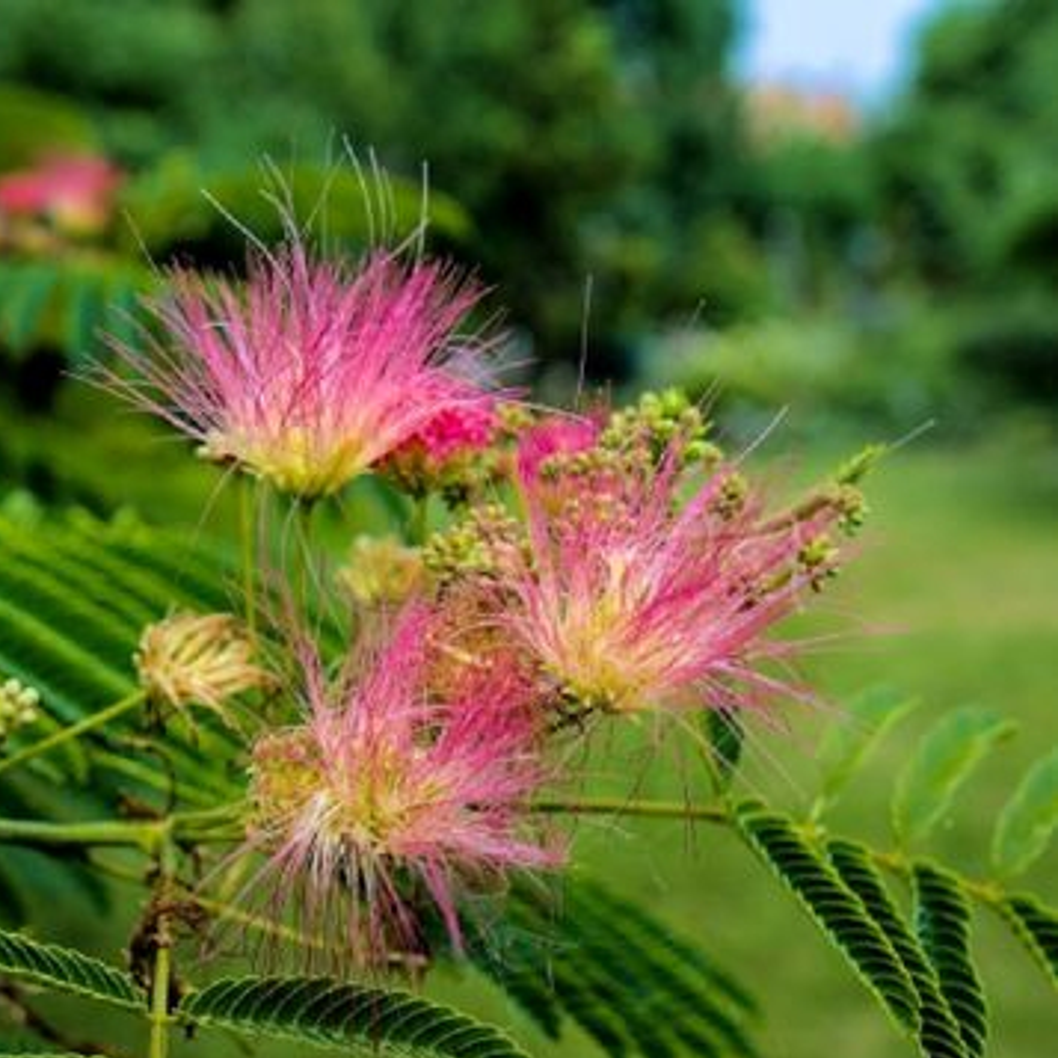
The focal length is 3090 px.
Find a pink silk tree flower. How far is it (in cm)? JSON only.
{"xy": [306, 363], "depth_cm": 38.5}
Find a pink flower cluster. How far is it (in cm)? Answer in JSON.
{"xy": [484, 594], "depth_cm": 37.2}
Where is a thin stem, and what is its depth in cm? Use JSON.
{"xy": [37, 748], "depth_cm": 40.3}
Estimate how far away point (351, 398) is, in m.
0.389
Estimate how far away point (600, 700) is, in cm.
36.7
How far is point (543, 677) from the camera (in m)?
0.367
